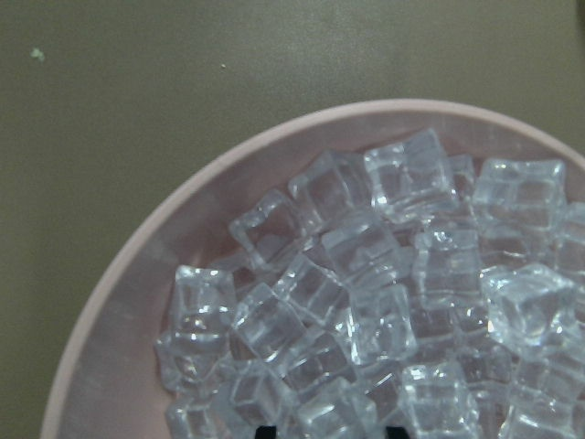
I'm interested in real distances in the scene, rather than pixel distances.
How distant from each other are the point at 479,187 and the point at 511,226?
1.7 cm

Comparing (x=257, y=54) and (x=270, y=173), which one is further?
(x=257, y=54)

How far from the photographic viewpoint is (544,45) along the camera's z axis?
24.9cm

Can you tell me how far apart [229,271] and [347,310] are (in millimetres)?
46

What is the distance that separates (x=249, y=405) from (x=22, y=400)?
0.361ft

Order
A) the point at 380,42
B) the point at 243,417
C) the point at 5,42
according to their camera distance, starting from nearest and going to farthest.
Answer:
the point at 243,417 → the point at 5,42 → the point at 380,42

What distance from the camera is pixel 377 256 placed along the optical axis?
0.152m

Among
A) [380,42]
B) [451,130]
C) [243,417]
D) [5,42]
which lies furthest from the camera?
[380,42]

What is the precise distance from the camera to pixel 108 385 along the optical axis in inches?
4.96

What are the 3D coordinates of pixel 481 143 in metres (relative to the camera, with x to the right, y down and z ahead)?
(0.060, -0.024, 0.134)

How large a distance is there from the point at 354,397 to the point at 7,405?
0.151m

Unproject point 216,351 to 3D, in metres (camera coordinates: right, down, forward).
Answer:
(-0.028, 0.048, 0.152)

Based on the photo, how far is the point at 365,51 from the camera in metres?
0.227

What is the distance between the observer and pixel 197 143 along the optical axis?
207 mm

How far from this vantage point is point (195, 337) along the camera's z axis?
5.90 inches

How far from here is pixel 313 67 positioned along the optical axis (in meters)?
0.221

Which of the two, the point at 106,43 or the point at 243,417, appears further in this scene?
the point at 106,43

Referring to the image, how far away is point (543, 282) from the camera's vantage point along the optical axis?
144mm

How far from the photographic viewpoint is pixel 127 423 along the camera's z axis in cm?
14.2

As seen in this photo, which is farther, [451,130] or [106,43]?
[106,43]

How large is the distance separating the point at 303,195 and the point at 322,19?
12.1 cm

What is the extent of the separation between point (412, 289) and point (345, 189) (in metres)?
0.044

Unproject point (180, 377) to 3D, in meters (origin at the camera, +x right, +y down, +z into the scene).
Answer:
(-0.042, 0.059, 0.156)
